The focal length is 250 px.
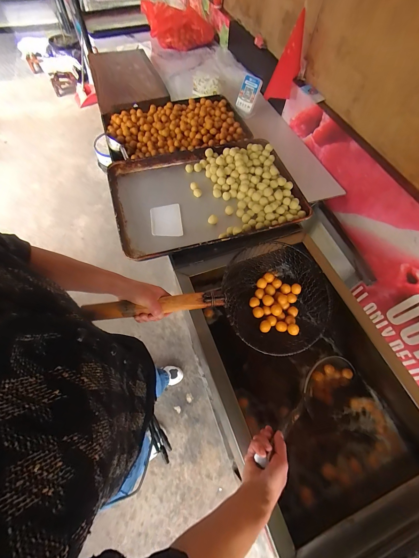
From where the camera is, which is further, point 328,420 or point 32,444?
point 328,420

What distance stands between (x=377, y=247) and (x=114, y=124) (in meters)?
1.244

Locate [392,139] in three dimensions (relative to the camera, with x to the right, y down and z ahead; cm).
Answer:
(63.3, -48.4, 84.7)

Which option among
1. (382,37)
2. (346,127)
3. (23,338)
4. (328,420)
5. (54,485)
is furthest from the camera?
(346,127)

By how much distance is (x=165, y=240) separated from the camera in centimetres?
78.5

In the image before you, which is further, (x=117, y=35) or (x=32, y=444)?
(x=117, y=35)

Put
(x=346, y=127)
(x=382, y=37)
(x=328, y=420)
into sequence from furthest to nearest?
1. (x=346, y=127)
2. (x=382, y=37)
3. (x=328, y=420)

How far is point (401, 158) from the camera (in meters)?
0.830

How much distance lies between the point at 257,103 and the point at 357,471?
5.219 feet

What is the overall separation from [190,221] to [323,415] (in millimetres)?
679

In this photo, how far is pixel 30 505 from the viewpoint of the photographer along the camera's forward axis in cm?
14.7

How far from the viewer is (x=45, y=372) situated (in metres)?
0.205

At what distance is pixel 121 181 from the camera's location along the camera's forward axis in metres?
0.867

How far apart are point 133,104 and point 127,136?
0.251m

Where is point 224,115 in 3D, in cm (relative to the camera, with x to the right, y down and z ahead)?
(7.1, -78.6, 117.4)

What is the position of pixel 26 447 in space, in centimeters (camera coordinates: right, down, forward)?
(-12.2, 11.3, 16.4)

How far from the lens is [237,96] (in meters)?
1.227

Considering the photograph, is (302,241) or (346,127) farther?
(346,127)

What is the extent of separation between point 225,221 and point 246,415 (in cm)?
58.3

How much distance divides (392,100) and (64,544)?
4.068ft

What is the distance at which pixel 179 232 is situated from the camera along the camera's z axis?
78.1 cm

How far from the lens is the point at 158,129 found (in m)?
1.078

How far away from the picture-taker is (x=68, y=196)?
2.023 meters
